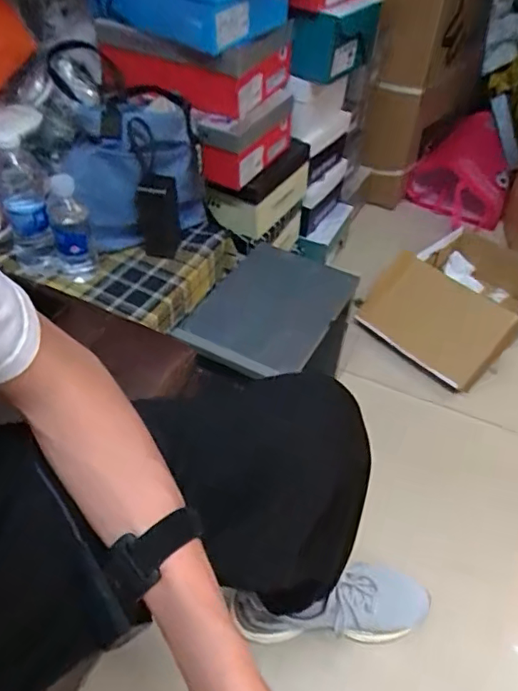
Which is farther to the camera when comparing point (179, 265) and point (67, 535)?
point (179, 265)

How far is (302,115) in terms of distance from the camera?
1.174 meters

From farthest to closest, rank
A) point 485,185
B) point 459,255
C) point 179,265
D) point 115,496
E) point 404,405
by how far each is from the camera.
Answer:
point 485,185 > point 459,255 > point 404,405 > point 179,265 > point 115,496

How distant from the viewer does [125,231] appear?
37.36 inches

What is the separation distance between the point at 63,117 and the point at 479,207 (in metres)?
1.216

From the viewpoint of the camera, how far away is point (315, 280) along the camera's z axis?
111.6cm

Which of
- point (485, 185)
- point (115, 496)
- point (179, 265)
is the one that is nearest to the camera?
point (115, 496)

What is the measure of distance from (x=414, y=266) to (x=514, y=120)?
77.6cm

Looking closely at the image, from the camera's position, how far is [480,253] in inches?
55.95

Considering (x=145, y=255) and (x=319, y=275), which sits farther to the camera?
(x=319, y=275)

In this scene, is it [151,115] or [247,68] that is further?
[247,68]

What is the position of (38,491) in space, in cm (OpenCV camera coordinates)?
(-18.2, 12.0, 45.1)

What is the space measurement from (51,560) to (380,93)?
1378mm

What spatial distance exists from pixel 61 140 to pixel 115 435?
881mm

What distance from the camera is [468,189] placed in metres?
1.634

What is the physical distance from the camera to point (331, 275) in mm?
1084

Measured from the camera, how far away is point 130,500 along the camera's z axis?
1.134 feet

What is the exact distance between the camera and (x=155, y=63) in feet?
3.357

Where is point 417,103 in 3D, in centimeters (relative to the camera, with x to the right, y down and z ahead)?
(41.4, -63.1, 143.0)

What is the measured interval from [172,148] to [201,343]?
1.112ft

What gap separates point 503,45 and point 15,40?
1502 mm

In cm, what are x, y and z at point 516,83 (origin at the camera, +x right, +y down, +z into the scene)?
(75.3, -76.6, 160.1)

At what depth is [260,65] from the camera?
107.2 centimetres
